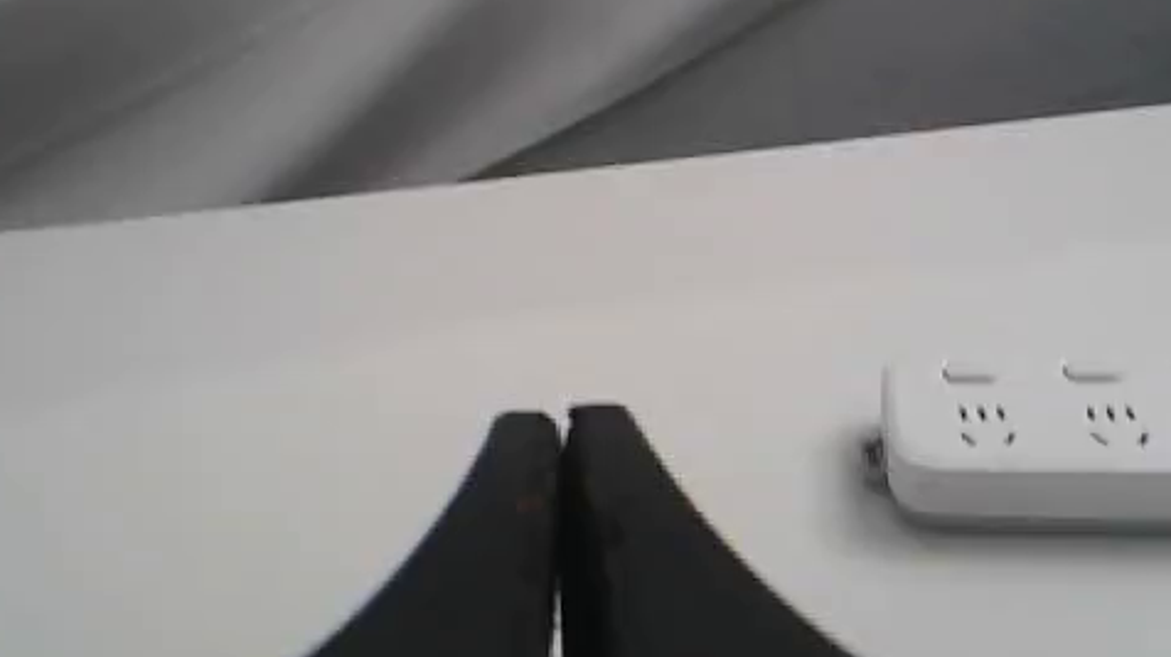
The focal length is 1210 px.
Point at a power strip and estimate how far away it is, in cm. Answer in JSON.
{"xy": [1108, 446], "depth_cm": 40.2}
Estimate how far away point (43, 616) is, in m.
0.456
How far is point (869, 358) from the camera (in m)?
0.531
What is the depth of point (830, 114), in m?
1.074
